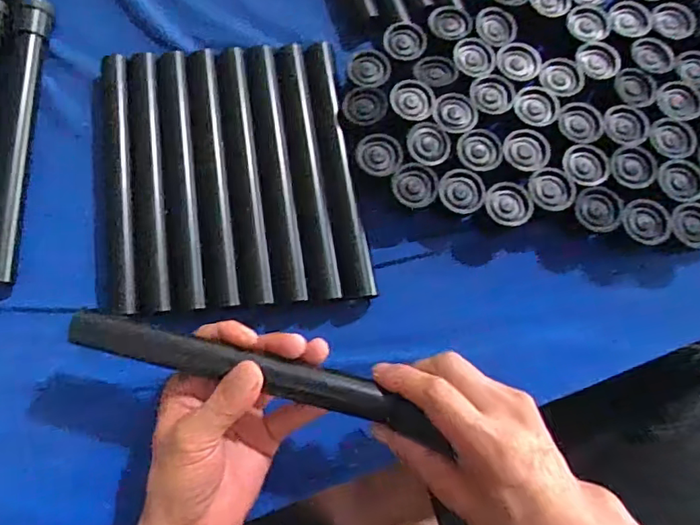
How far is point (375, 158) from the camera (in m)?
0.414
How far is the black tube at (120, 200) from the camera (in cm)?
43.5
